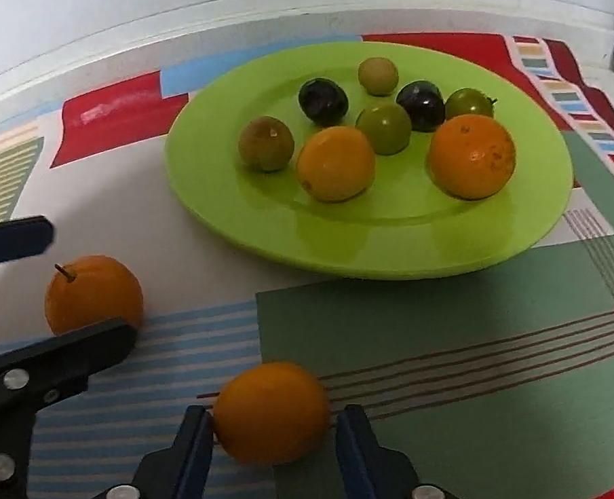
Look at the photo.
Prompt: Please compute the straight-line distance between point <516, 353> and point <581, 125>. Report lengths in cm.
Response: The 3D distance between point <516, 353> and point <581, 125> comes to 20.3 centimeters.

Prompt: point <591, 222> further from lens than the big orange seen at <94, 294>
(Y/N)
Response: Y

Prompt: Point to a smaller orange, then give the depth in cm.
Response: <271, 412>, 10.6 centimeters

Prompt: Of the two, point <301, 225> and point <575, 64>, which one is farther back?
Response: Of the pair point <301, 225> and point <575, 64>, the one farther out is point <575, 64>.

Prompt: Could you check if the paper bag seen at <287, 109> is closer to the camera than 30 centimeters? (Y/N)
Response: I can't see the paper bag here.

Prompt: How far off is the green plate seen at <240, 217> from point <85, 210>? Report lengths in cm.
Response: distance from point <85, 210> to the green plate seen at <240, 217> is roughly 10.6 centimeters

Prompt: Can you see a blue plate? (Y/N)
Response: N

